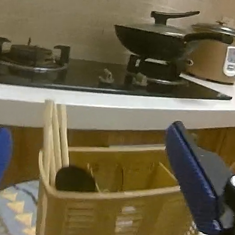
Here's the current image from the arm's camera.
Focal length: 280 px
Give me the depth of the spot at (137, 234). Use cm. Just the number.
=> 24.5
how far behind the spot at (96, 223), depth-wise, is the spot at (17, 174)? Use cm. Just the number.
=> 30.5
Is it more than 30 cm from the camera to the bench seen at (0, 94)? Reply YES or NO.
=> YES
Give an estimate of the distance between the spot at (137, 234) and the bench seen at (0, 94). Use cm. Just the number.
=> 35.1
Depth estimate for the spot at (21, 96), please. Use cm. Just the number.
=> 47.8
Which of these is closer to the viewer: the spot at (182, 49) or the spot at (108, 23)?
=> spot at (182, 49)
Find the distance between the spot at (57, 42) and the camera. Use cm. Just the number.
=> 102.5
